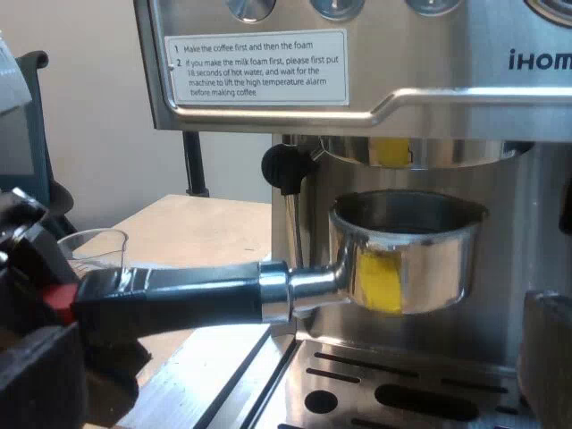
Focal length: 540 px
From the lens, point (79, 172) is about 54.5 in away.
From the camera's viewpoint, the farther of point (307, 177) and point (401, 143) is point (307, 177).
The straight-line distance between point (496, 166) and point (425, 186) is 1.5 in.
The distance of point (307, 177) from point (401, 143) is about 5.5 in.
